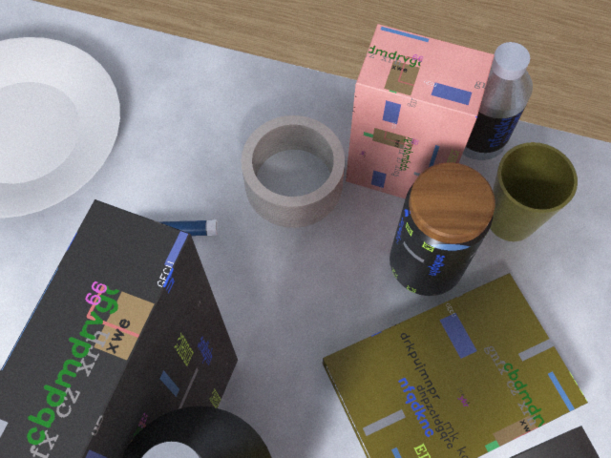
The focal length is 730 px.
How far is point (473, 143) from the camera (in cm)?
70.9
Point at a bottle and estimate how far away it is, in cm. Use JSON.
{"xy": [500, 102], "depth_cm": 64.4}
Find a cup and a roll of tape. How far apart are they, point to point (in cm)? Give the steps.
Cup: at (532, 187), depth ≈ 68.6 cm
Roll of tape: at (293, 139), depth ≈ 71.9 cm
Offset in the image plane ≈ 23.0 cm
Depth offset = 71.9 - 68.6 = 3.3 cm
Straight-line distance = sqrt(offset in the image plane^2 + depth offset^2) = sqrt(23.0^2 + 3.3^2) = 23.2 cm
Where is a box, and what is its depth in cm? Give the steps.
Position in the image: (412, 108)
Edges: (354, 100), (470, 132)
Apparent size = sqrt((470 - 354)^2 + (132 - 100)^2) = 120 px
Real size ≈ 9.5 cm
Depth = focal length * real size / apparent size = 730 * 9.5 / 120 = 57.8 cm
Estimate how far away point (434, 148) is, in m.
0.615
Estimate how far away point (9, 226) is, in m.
0.705
